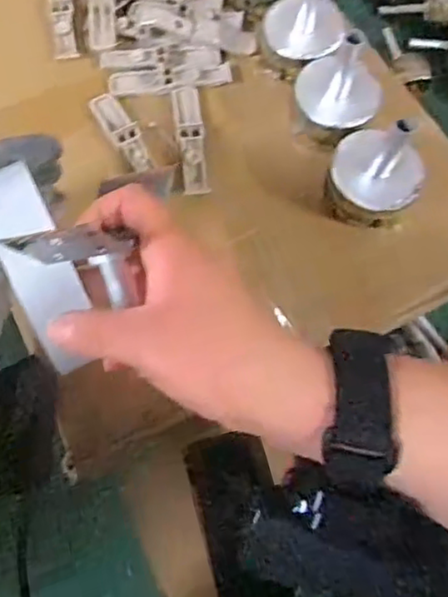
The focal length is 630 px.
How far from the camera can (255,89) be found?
49.7 centimetres

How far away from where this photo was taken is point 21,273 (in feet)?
1.02

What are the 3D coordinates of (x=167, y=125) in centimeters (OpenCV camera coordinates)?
(-4.5, -13.8, 47.9)

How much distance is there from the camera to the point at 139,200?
292 mm

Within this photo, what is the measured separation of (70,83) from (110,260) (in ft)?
0.92

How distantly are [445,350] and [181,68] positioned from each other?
45.8 centimetres

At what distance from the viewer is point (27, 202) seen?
329 mm

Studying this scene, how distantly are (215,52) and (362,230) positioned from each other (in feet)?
0.62

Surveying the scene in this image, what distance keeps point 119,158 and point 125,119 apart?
0.113ft

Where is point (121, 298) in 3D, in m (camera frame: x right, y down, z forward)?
(-0.052, -0.002, 0.315)

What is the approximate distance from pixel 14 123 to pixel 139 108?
4.36 inches

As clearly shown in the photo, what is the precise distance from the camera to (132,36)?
19.70 inches

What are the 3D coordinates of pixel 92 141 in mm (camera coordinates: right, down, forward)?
(-104, -125, 475)

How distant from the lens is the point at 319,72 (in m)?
0.46

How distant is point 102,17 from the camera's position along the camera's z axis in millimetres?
494

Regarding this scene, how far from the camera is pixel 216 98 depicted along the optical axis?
49.9 centimetres

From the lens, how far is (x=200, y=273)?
10.95 inches

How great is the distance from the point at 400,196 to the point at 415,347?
0.35 metres
